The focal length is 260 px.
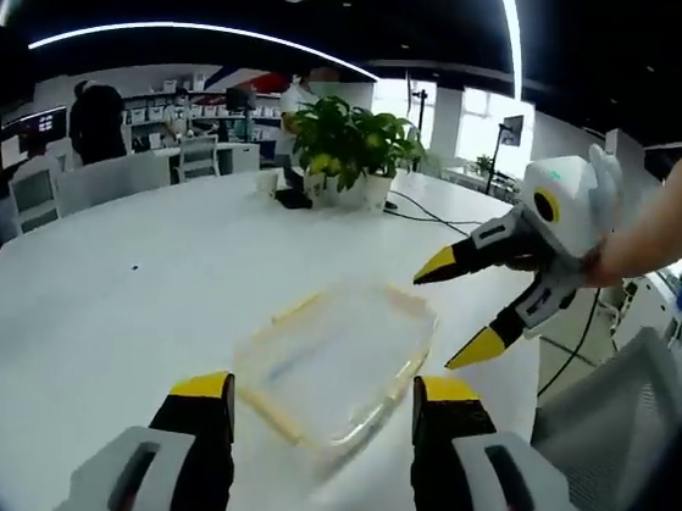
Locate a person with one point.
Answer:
(98, 121)

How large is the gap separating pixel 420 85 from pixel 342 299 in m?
6.505

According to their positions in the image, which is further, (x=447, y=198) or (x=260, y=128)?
(x=260, y=128)

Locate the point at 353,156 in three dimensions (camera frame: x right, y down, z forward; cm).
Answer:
(3.3, -25.4, 63.1)

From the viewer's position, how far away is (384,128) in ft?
1.912

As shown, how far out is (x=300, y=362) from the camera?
246mm

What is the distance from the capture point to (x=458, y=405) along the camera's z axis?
76 millimetres

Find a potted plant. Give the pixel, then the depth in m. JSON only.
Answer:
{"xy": [354, 145], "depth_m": 0.622}

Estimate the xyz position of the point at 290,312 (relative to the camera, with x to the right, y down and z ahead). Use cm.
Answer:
(-6.2, 7.1, 31.1)

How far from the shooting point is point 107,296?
260mm

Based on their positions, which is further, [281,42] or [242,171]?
[281,42]

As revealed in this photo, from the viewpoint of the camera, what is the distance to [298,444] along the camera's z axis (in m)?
0.165

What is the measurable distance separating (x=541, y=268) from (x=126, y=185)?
45.32 inches

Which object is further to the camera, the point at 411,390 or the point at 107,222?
the point at 107,222

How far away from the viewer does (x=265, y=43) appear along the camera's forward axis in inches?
150.67

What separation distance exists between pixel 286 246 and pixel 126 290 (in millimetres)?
296

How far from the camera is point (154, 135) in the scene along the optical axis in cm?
363.5

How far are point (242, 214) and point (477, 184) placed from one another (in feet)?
10.628

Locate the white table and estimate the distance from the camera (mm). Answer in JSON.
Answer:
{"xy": [122, 310], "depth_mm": 248}

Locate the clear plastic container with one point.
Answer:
[336,359]

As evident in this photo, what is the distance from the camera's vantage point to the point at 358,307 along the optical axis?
340mm
